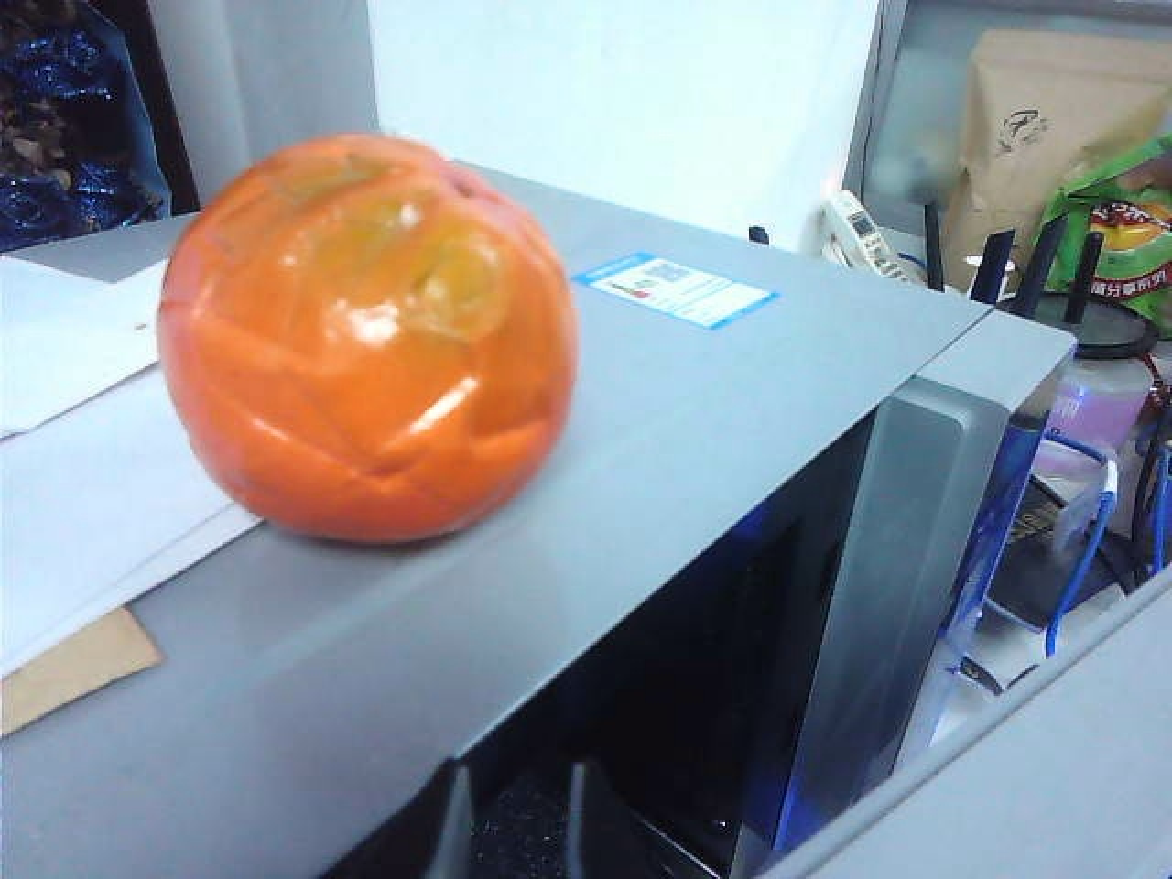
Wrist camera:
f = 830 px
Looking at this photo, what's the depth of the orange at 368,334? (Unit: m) 0.133 m.
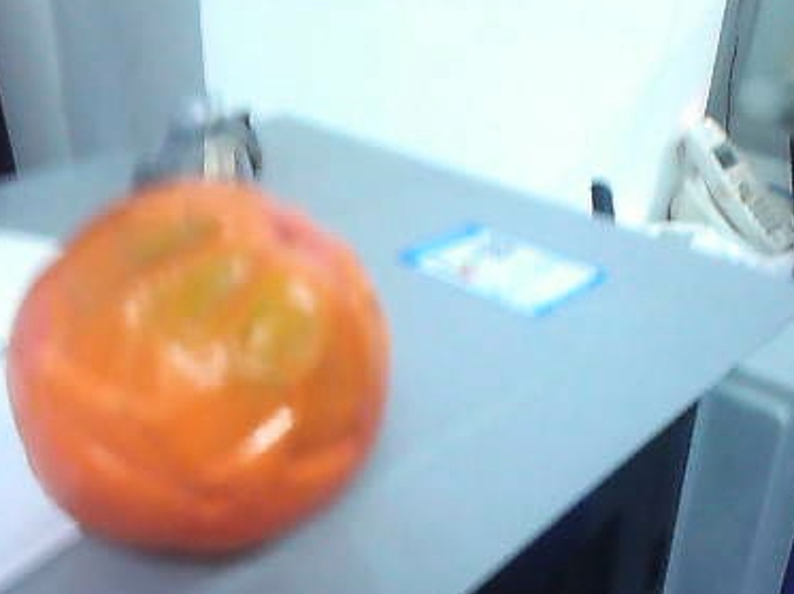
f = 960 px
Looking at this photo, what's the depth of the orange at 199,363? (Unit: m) 0.174 m.
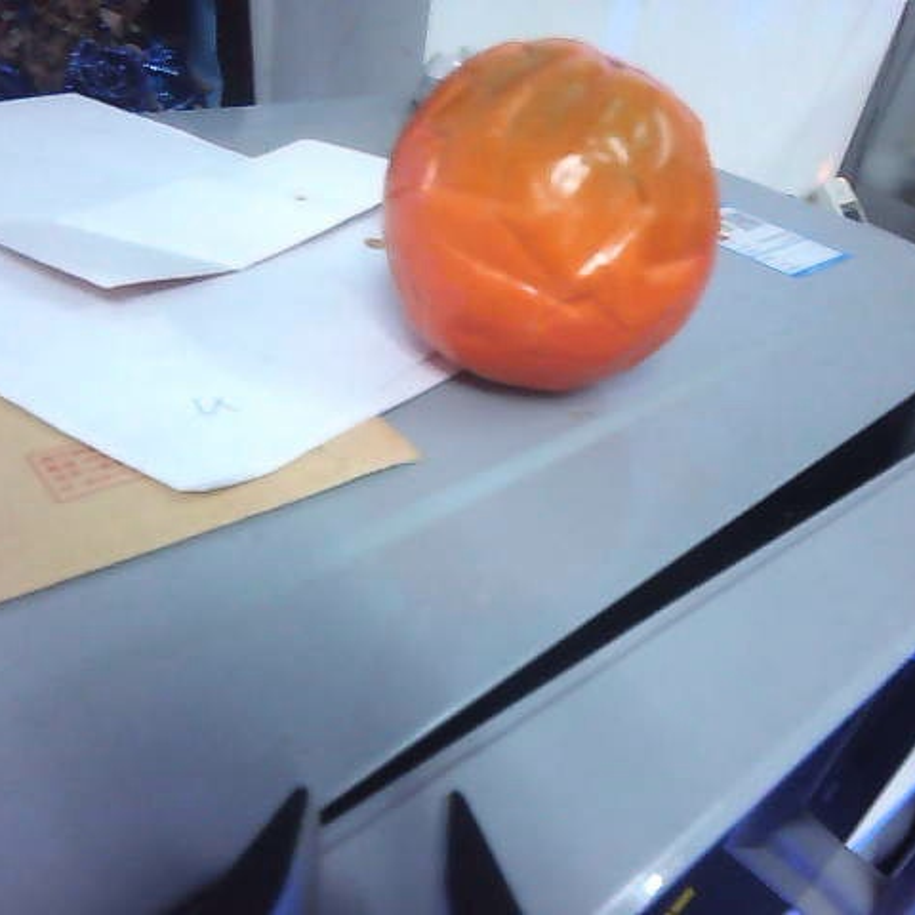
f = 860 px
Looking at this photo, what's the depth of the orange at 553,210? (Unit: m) 0.165 m.
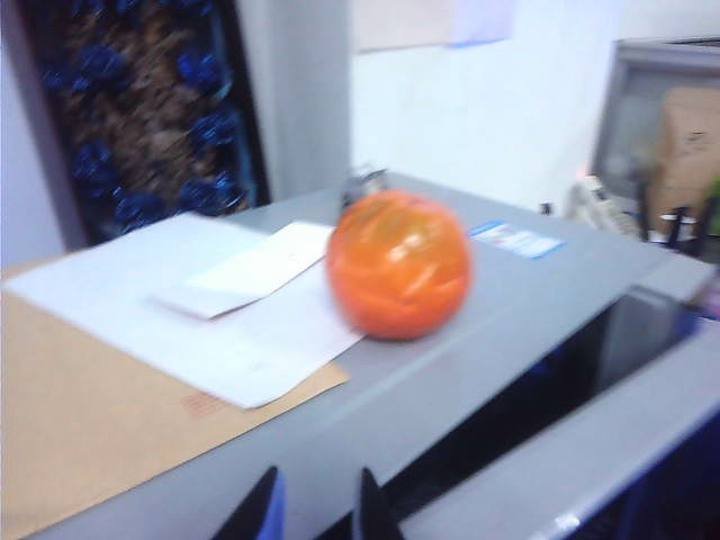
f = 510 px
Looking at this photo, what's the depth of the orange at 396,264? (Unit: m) 0.230 m.
